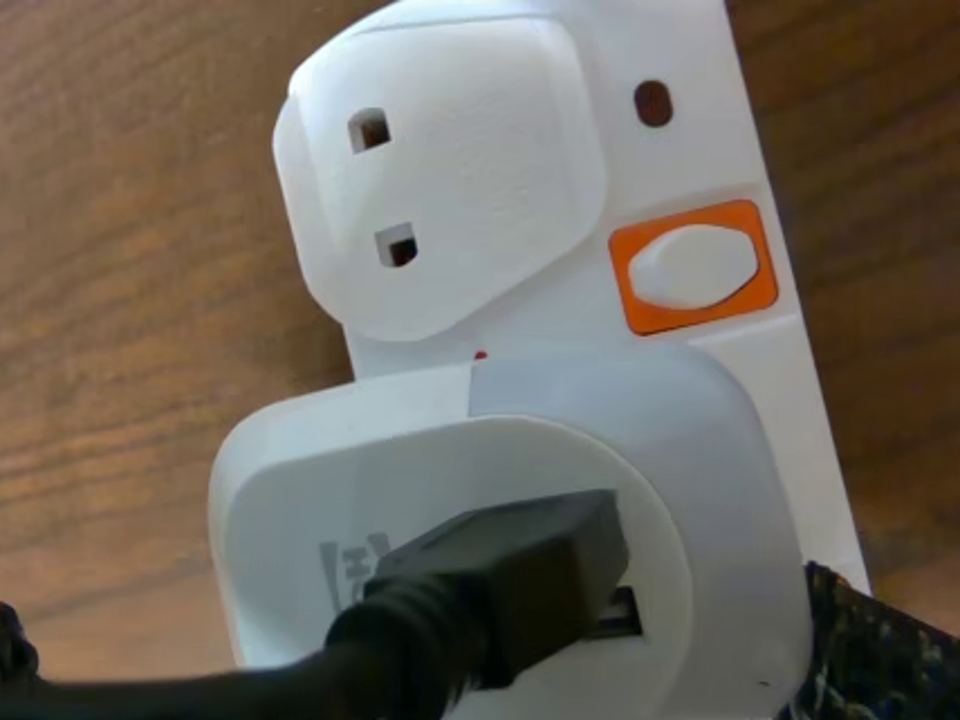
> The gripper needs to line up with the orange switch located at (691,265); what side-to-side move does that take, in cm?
right by 4.3 centimetres
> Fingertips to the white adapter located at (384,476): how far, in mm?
30 millimetres
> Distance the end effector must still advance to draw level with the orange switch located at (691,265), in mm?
26 millimetres
